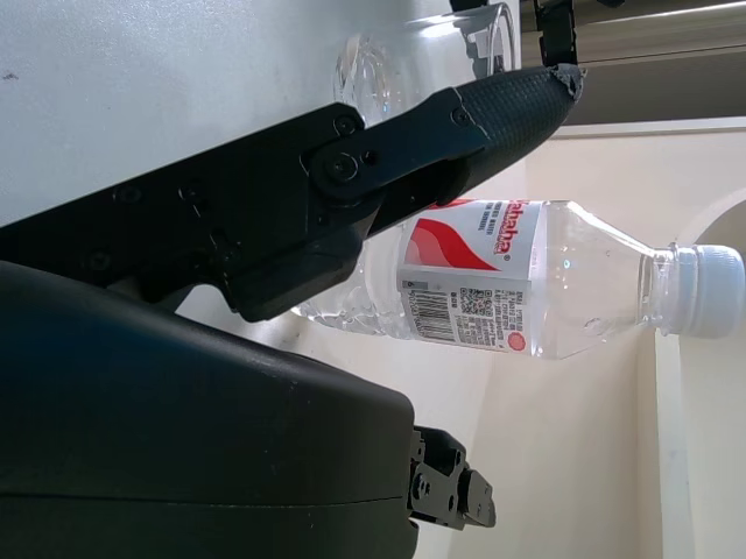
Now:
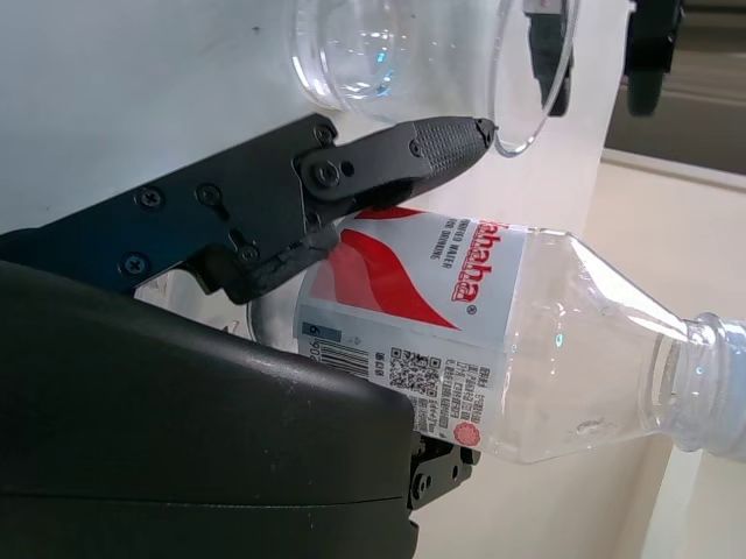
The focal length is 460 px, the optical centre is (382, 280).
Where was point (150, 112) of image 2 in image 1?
hidden
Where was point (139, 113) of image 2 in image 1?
hidden
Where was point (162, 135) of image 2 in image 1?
hidden
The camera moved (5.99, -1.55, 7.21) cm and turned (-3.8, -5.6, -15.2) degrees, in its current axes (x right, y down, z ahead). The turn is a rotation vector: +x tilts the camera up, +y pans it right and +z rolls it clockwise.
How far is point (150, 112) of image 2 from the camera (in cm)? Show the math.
In image 1: hidden, so can't triangulate
Depth ≈ 13.3 cm
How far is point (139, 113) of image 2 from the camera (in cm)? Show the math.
In image 1: hidden, so can't triangulate
Depth ≈ 13.1 cm
